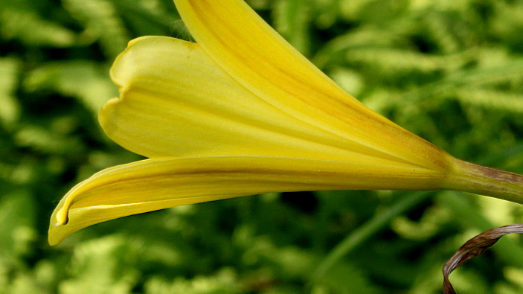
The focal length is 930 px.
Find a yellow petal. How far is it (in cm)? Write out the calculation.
Location: (216, 184)
Opposite edges: (58, 205), (436, 172)
Span in pixels = √((436 − 58)² + (205 − 172)²) = 379 px
True span ≈ 7.4 cm
Distance from the camera = focal length × true span / span in pixels = 930 × 7.4 / 379 = 18.2 cm
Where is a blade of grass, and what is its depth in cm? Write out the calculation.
Location: (368, 232)
Opposite edges: (312, 274), (431, 192)
Span in pixels = √((431 − 312)² + (274 − 192)²) = 145 px
True span ≈ 4.5 cm
Distance from the camera = focal length × true span / span in pixels = 930 × 4.5 / 145 = 28.9 cm
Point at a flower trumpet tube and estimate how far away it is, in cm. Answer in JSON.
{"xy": [250, 115], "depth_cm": 18.3}
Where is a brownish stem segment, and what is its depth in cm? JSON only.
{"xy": [509, 187], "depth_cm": 17.1}
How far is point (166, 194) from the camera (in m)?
0.180
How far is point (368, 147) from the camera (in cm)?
18.4
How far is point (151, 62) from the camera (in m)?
0.179
